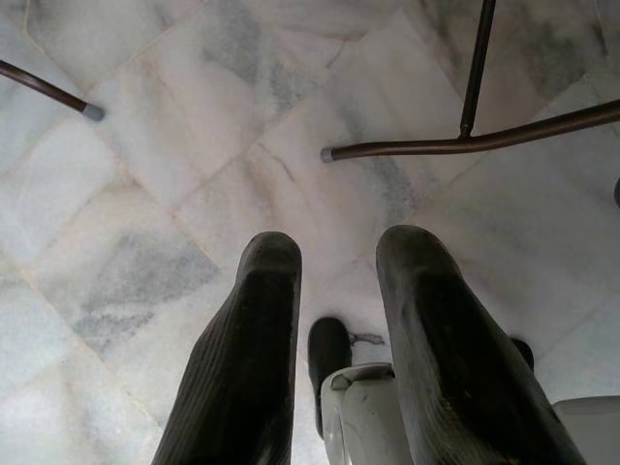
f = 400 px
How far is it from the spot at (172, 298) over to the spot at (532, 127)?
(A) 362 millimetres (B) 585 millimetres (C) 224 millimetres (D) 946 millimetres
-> (B)
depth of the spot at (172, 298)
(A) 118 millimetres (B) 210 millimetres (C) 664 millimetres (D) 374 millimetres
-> (C)
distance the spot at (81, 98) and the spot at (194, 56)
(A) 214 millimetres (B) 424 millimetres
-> (A)
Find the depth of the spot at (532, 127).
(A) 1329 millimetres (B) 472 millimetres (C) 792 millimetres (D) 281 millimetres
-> (B)
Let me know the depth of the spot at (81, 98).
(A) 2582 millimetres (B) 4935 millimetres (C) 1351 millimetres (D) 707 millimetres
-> (D)
